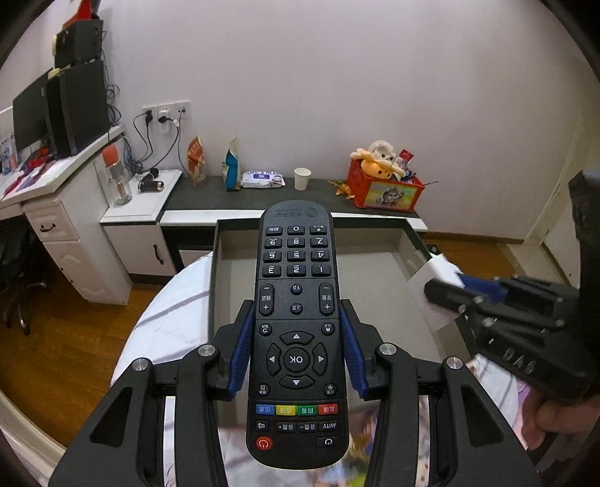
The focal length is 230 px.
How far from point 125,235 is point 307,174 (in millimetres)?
853

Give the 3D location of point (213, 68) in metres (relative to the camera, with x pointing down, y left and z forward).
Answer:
(-0.748, 0.342, 0.712)

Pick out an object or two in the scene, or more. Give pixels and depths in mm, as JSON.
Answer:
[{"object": "black TV remote", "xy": [296, 322], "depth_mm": 105}, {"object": "shared tray", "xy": [407, 240], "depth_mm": 331}]

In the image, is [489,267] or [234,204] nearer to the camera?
[234,204]

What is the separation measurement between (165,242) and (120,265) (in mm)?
339

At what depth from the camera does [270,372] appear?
0.296 feet

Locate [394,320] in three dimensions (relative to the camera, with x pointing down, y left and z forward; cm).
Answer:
(9.6, -12.9, 26.8)

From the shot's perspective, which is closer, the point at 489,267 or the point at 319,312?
the point at 319,312

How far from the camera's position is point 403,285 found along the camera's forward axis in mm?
311

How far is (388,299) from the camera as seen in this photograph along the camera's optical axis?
29.1 cm

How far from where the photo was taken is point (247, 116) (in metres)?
0.899

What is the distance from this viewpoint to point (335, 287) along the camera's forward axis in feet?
0.384

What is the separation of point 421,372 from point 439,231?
1.843 m

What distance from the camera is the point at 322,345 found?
3.85 inches

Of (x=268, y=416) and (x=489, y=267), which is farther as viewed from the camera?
(x=489, y=267)

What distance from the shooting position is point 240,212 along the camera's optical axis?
34.79 inches

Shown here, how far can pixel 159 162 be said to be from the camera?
0.966 meters

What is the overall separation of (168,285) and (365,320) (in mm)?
257
